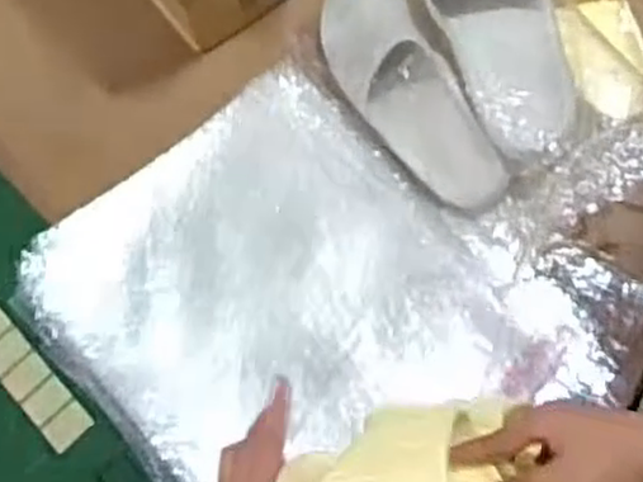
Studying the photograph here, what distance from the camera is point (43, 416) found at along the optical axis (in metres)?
0.81

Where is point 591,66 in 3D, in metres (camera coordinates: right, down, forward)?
(0.248, -0.159, 0.785)

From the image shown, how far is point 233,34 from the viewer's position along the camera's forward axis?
90.7 centimetres

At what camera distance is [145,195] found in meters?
0.84

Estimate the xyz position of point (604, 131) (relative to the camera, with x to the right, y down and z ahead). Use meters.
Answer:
(0.261, -0.101, 0.792)

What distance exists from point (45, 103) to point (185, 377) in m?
0.32

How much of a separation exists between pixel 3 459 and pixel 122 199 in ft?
0.79

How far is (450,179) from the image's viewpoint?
30.90 inches

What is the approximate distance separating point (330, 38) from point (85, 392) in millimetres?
387

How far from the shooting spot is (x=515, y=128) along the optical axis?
67.2cm

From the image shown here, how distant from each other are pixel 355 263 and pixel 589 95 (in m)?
0.26

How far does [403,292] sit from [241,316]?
0.471 ft

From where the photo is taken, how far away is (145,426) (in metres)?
0.77

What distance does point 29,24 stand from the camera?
0.95m

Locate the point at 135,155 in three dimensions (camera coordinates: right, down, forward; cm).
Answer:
(-17.4, -8.4, 87.1)

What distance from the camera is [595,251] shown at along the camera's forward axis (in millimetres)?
794

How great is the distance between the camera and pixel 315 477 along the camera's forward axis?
0.57 metres
